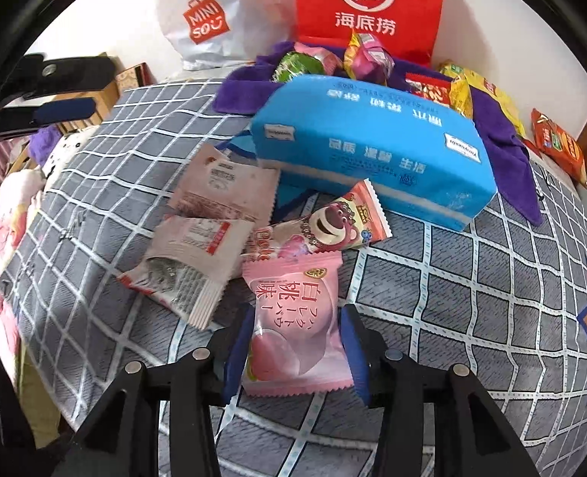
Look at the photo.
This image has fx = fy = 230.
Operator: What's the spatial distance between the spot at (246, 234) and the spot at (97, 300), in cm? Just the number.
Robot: 12.6
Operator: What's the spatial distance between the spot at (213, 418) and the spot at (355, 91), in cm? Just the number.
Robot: 21.6
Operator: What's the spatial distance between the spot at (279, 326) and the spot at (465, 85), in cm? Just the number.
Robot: 31.5
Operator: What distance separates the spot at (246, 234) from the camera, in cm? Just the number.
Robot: 13.4
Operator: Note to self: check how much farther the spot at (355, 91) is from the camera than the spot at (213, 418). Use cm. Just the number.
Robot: 4.3
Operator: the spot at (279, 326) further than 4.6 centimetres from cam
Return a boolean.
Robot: True
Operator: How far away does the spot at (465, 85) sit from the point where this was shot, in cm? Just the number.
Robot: 17.6
